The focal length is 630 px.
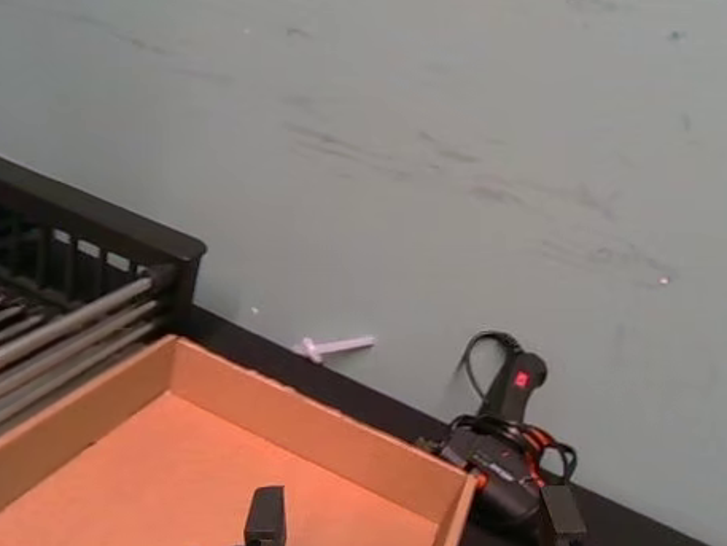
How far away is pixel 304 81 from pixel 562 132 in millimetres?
174

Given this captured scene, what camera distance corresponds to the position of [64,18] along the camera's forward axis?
493 millimetres

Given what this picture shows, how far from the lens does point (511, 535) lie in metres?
0.352

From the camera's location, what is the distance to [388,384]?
0.472m

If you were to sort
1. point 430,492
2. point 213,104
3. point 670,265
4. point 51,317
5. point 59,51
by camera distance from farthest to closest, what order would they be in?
point 59,51 → point 213,104 → point 51,317 → point 670,265 → point 430,492

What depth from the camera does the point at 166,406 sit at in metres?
0.383

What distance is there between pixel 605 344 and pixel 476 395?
9.8 centimetres

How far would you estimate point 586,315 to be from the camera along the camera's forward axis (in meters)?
0.401

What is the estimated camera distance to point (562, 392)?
42.0 cm

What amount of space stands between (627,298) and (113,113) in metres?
0.402

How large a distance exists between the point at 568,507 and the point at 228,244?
1.231 ft

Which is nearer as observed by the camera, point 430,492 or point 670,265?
point 430,492

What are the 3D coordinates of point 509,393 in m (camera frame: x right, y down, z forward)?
(0.092, 0.076, 0.385)

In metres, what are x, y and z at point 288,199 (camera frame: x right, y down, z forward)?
(-0.054, -0.052, 0.462)

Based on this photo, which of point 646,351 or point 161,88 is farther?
point 161,88

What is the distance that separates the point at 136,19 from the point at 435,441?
36.9 centimetres

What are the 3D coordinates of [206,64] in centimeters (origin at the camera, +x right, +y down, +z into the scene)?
(-11.1, -14.7, 45.8)

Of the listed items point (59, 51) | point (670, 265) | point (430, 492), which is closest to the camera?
point (430, 492)

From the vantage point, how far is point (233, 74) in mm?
452

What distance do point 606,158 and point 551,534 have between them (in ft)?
0.884

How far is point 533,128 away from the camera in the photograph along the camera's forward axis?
0.385m

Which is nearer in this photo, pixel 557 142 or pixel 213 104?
pixel 557 142

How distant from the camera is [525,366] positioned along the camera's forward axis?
398mm
